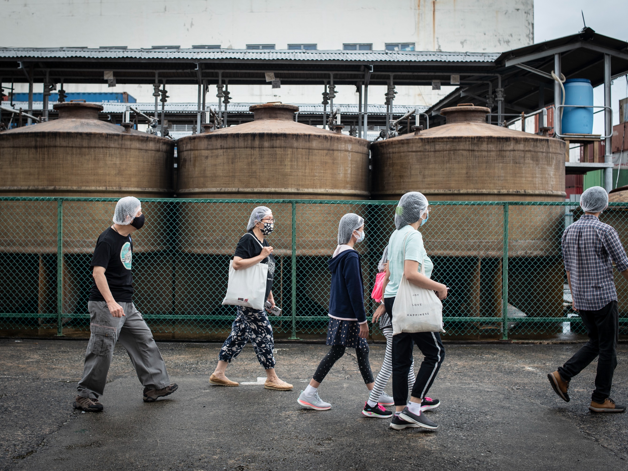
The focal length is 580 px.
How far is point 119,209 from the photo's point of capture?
182 inches

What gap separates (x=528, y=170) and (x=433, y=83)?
22.5ft

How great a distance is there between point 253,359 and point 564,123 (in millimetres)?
7454

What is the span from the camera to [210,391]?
522 centimetres

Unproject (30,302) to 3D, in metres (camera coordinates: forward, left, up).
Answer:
(8.46, 4.15, -0.99)

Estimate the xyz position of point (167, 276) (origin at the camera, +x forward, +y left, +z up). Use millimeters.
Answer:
(8517, 2158, -607)

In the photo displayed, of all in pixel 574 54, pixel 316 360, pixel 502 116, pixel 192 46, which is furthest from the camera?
pixel 192 46

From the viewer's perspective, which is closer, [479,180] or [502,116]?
[479,180]

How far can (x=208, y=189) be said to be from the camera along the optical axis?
816 centimetres

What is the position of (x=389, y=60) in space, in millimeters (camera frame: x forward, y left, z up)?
(13245, -1730, 4035)

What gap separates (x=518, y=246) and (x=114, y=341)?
5.55 m

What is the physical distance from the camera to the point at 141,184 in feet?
27.5

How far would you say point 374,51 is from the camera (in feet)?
47.4

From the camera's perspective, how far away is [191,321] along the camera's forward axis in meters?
8.44

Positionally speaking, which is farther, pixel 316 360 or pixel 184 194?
pixel 184 194

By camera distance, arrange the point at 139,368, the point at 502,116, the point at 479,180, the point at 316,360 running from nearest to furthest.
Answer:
the point at 139,368 < the point at 316,360 < the point at 479,180 < the point at 502,116

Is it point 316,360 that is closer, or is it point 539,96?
point 316,360

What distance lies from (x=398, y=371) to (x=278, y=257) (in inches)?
161

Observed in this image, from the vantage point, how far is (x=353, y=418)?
14.7 ft

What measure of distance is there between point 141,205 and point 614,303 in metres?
6.21

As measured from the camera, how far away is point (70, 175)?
8026 millimetres

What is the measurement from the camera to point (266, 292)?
5.28 metres

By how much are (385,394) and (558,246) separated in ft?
15.3
